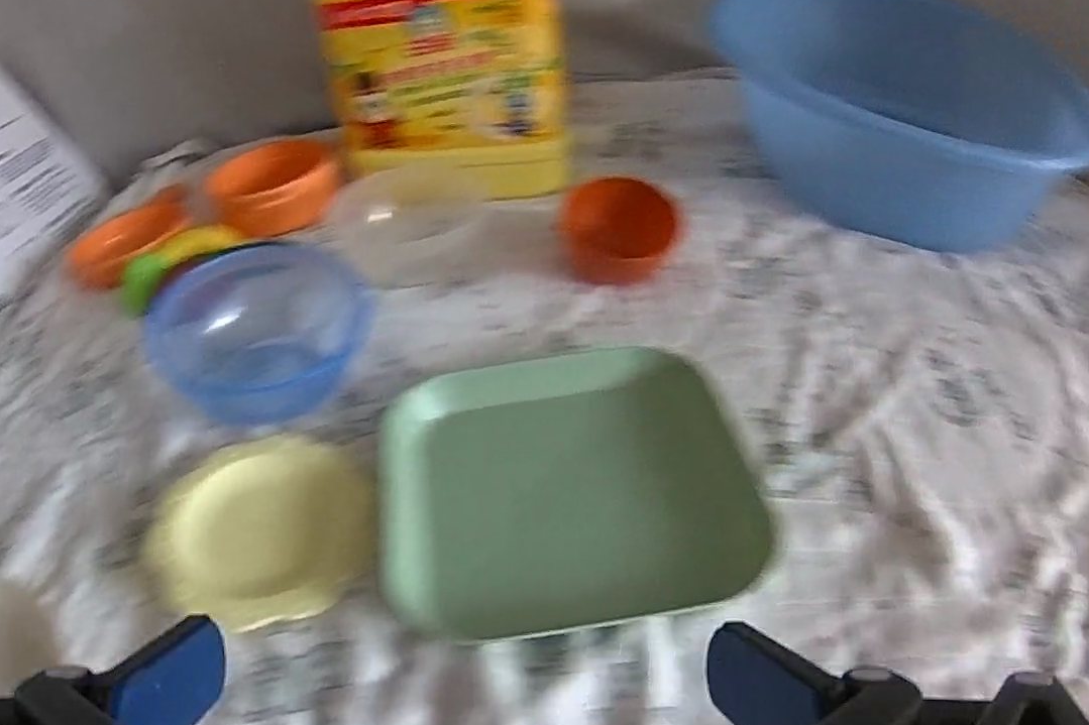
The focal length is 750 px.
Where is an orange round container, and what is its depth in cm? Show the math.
Location: (617, 224)
Opposite edges: (560, 230), (679, 230)
Span in the image = 679 - 560 = 119 px
Actual span: about 6.3 cm
Distance from the camera = focal length * actual span / span in the image = 750 * 6.3 / 119 = 39.7 cm
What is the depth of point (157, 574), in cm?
29.2
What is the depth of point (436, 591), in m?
0.271
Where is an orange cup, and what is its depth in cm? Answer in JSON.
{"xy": [101, 255], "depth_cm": 49.6}
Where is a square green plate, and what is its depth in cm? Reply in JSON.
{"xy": [588, 487], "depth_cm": 29.3}
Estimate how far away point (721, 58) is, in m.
0.494
